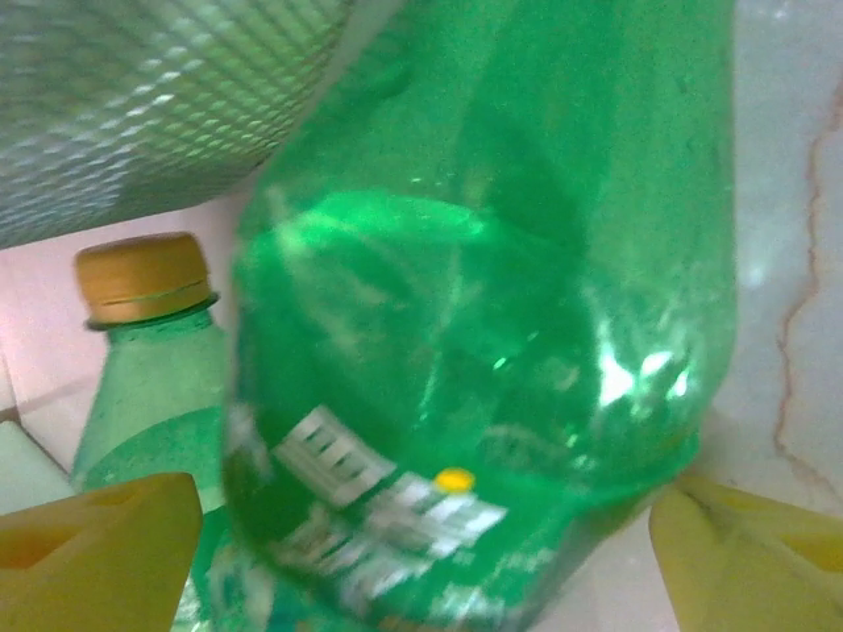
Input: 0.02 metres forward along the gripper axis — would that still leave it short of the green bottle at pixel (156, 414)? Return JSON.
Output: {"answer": true}
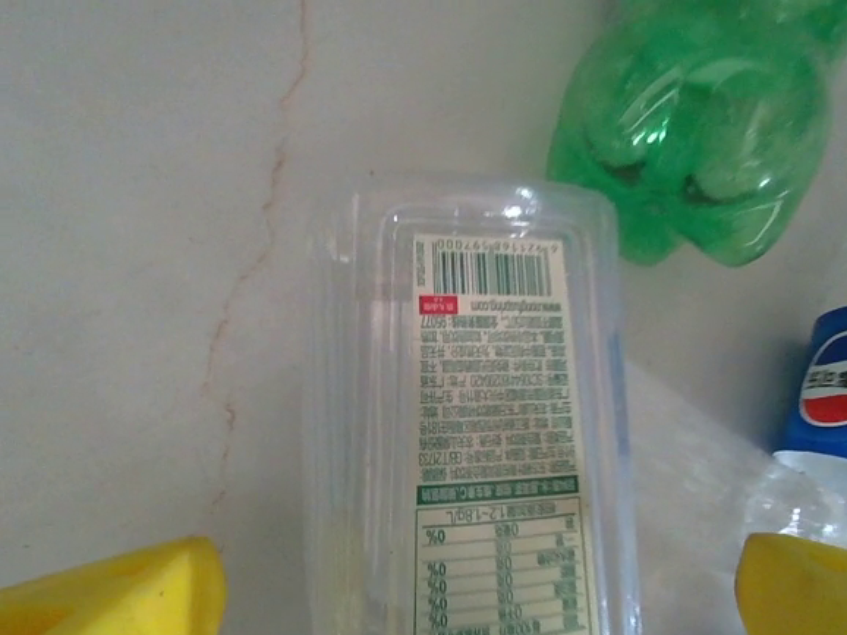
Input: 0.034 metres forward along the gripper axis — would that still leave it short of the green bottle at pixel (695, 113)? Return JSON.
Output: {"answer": true}
